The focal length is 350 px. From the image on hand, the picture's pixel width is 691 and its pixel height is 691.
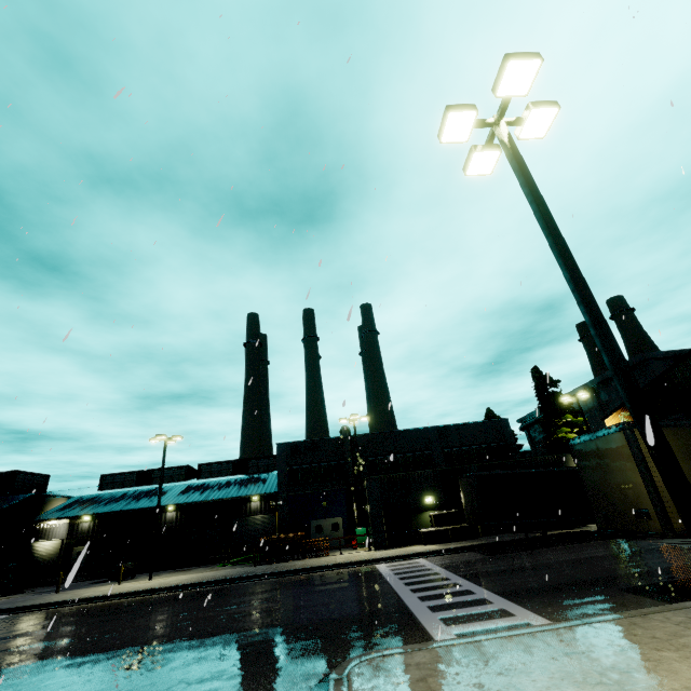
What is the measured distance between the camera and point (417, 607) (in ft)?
35.5

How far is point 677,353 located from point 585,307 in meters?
50.6

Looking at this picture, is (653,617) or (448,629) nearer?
(653,617)

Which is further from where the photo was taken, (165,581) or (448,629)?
(165,581)

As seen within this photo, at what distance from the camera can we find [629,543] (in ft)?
55.9

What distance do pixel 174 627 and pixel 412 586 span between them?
8.78 meters

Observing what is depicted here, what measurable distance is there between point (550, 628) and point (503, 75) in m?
11.0

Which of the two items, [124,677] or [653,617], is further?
[124,677]

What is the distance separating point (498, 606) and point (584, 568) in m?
5.77

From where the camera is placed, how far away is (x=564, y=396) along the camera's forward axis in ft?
99.8

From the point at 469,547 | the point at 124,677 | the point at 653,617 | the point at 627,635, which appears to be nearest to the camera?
the point at 627,635

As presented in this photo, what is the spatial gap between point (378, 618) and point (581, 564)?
9327 mm

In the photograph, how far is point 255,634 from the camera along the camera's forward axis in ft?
33.3

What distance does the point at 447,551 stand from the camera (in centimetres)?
2120

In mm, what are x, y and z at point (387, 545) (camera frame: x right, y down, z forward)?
(3012, 14510, 25031)

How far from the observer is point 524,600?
10.1 meters

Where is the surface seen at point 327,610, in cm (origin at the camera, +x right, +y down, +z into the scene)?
(-61, 901, 1175)

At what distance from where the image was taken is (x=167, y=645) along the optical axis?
10172mm

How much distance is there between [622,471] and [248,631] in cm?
1195

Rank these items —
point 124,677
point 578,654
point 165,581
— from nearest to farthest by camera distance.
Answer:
point 578,654 → point 124,677 → point 165,581

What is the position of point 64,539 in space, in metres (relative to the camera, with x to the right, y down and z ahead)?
(-30.68, 21.14, 37.69)

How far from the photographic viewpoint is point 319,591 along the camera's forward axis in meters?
15.1

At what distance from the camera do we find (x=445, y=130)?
7410 mm
